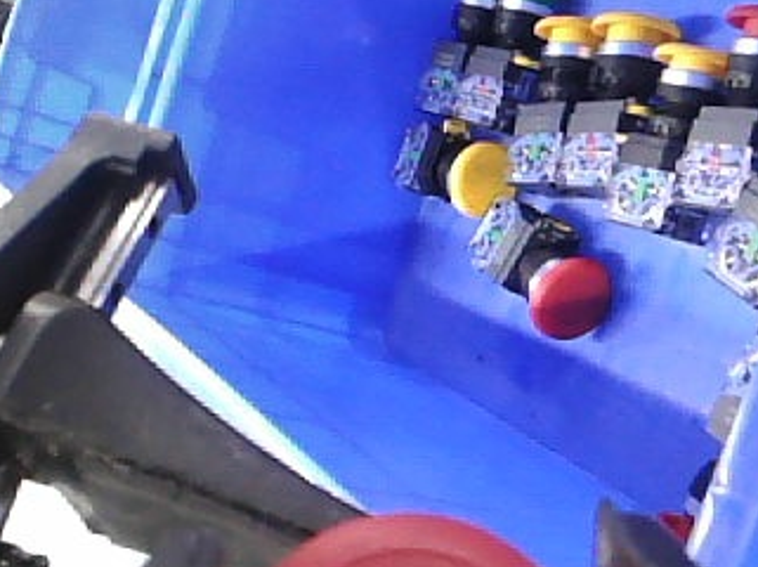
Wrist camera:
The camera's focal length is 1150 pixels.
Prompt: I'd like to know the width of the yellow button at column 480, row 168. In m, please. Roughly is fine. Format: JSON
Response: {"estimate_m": 0.03}

